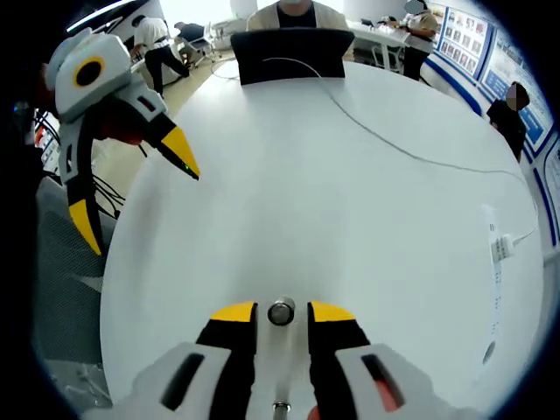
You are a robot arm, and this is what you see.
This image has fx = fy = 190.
(1) 0.27 m: is pixel (359, 318) farther than that from the camera? True or false?
Solution: False
(2) 0.1 m: is pixel (274, 149) farther than that from the camera? True or false?
Solution: True
(3) 0.09 m: is pixel (410, 237) farther than that from the camera? True or false?
Solution: True
(4) 0.064 m: is pixel (397, 258) farther than that from the camera? True or false?
Solution: True
(5) 0.3 m: is pixel (389, 205) farther than that from the camera? True or false?
Solution: False
(6) 0.4 m: is pixel (401, 179) farther than that from the camera? True or false?
Solution: False
